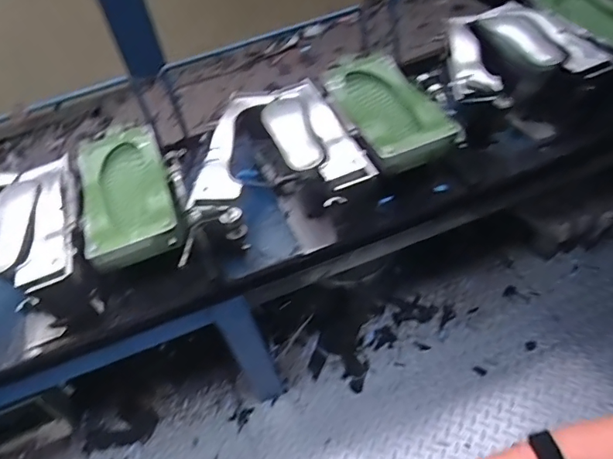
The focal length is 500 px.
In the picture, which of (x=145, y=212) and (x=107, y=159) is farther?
(x=107, y=159)

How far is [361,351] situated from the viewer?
1696 millimetres

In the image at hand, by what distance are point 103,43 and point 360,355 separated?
4.378 feet

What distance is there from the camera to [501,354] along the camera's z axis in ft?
5.22

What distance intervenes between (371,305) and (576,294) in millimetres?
716

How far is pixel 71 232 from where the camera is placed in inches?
38.53

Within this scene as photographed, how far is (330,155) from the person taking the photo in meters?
1.03

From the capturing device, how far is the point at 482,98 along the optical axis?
115.5cm

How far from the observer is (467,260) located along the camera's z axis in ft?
5.95

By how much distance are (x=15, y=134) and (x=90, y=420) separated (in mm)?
1028

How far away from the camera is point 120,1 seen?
1.58 metres

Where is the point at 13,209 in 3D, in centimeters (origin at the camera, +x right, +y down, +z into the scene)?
(-60.6, -4.1, 103.2)

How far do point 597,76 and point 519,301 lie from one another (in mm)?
815

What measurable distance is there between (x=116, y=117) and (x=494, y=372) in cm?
152.7

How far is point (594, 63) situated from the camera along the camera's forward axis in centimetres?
120.1

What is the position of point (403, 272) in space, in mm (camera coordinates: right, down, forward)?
(351, 156, 1809)

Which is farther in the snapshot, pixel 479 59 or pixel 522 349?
pixel 522 349

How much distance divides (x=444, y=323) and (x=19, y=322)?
1.26 meters

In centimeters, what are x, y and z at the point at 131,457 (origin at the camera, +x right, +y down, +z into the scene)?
(-53.0, 68.9, 150.9)

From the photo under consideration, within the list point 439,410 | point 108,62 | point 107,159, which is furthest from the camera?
point 108,62

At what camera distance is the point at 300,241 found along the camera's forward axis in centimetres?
112.8

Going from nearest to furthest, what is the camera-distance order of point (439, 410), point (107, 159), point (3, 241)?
point (3, 241) < point (107, 159) < point (439, 410)

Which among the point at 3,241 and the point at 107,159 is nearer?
the point at 3,241
